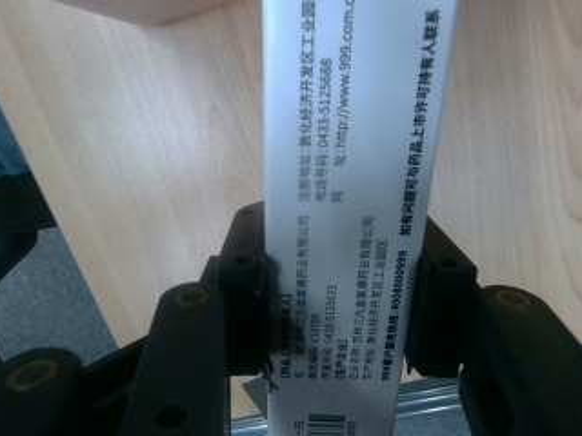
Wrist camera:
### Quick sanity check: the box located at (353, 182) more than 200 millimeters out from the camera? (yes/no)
No.

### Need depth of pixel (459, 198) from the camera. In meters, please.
0.267 meters.

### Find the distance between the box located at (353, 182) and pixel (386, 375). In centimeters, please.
4.5 centimeters.

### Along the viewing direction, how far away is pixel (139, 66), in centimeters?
23.5 centimeters.

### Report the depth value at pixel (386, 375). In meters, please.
0.087 meters.

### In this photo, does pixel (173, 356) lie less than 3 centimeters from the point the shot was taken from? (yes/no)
No.

